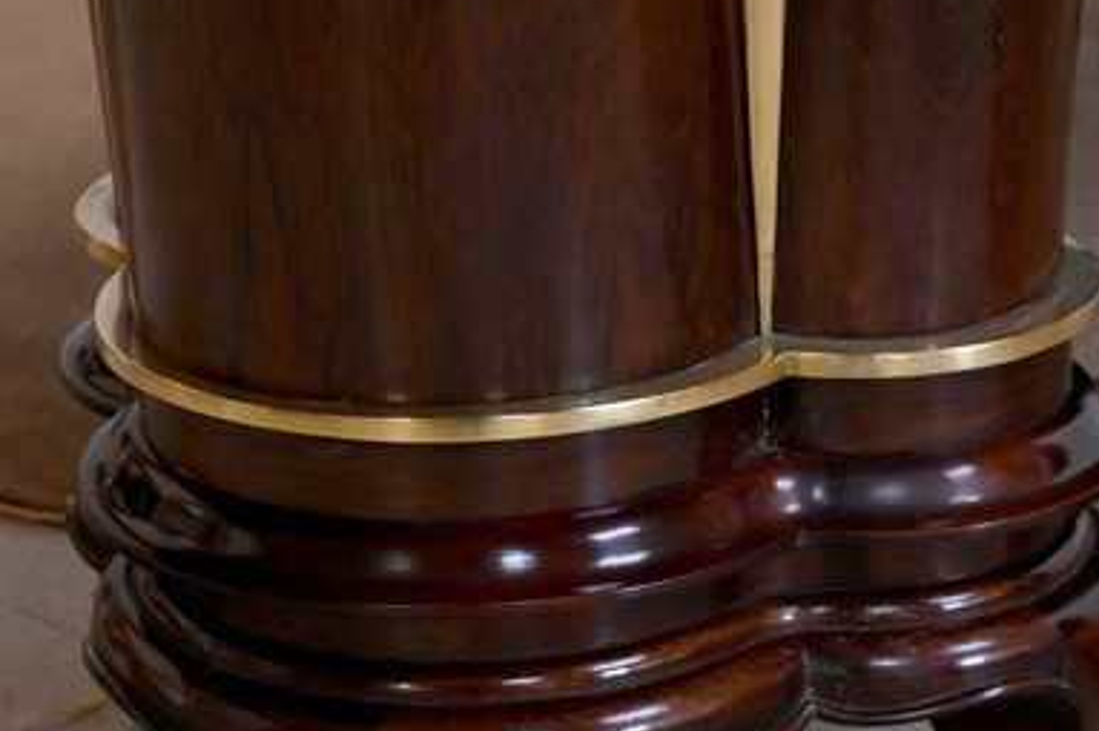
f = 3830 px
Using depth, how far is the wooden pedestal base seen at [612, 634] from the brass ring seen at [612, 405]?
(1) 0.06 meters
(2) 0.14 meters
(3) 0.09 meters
3
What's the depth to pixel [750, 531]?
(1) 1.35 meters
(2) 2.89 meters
1
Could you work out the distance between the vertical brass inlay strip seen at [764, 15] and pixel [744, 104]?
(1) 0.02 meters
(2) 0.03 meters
2
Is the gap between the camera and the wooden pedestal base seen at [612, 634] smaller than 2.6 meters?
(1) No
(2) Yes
2
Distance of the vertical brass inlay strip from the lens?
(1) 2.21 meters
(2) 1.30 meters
2
